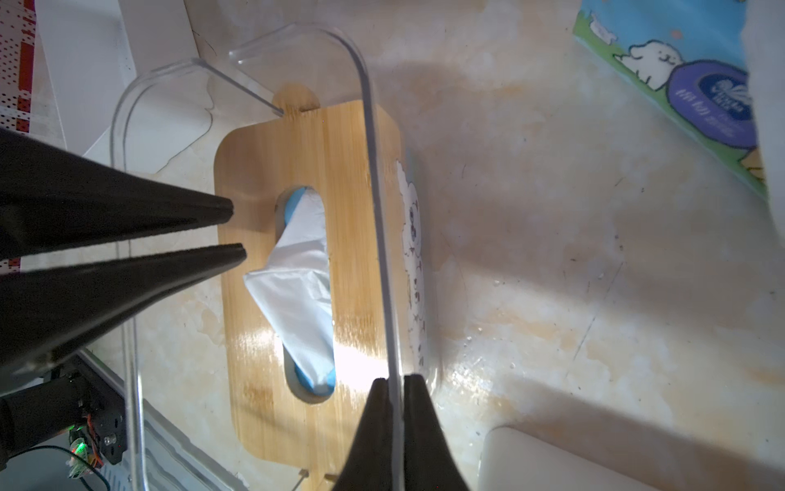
> From the camera, how far is the cartoon-printed pack in cm?
10.1
> Give the two-axis move, ignoring depth, that centers the gripper on the cartoon-printed pack. Give it in cm. Positive means right and up.
10.1, 10.4
